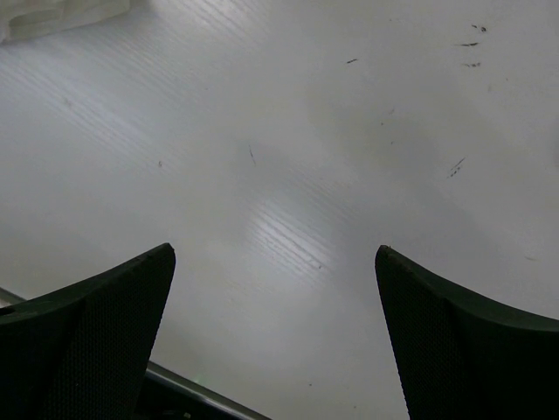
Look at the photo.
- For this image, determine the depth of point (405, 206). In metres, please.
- It's 0.282 m away.
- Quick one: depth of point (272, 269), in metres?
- 0.307 m, roughly.
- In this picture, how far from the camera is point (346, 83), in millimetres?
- I'd estimate 241 mm.
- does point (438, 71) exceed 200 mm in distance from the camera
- yes
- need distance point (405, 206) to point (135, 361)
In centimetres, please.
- I'd say 23.0 cm.
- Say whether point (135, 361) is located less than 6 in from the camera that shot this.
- yes
